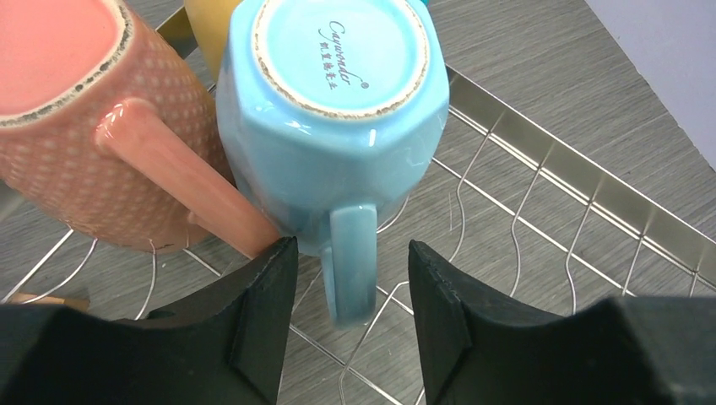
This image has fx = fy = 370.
[request] After a horizontal flip of the picture, which one should I tell a viewer is the leftmost, the pink mug near (112, 158) or the light blue cup near (332, 92)?
[reply] The light blue cup
[request] With x increasing toward the image's left edge, which of the light blue cup near (332, 92) or the pink mug near (112, 158) has the larger x?
[reply] The pink mug
